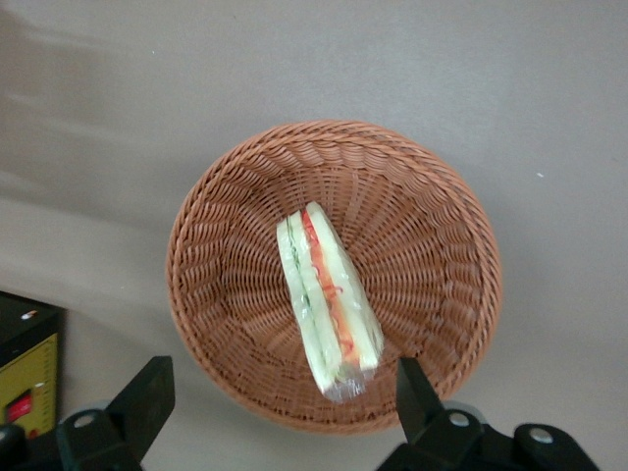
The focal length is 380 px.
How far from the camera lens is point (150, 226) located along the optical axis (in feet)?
1.291

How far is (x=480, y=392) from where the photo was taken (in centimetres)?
39.9

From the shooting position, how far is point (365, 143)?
0.292 meters

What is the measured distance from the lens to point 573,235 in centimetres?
34.7

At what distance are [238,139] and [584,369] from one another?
41.0cm

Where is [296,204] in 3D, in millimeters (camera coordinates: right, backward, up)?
(-18, -352, 33)

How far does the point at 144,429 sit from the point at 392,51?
32.5 cm

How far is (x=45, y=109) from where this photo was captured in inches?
14.71

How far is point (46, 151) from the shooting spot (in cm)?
38.5

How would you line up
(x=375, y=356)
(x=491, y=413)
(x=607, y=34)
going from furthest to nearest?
(x=491, y=413), (x=607, y=34), (x=375, y=356)

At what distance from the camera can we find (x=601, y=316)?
0.364m

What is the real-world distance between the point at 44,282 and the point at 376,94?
41.0 centimetres

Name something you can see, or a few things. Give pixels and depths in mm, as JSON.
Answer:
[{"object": "sandwich", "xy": [327, 300], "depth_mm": 290}, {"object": "basket", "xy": [432, 245], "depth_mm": 352}]

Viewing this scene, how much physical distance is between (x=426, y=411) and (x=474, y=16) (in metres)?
0.324

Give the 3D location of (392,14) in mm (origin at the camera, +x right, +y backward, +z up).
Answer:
(64, -318, 190)

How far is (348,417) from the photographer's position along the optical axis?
1.213 ft

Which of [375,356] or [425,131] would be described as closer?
[375,356]

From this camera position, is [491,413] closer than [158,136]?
No
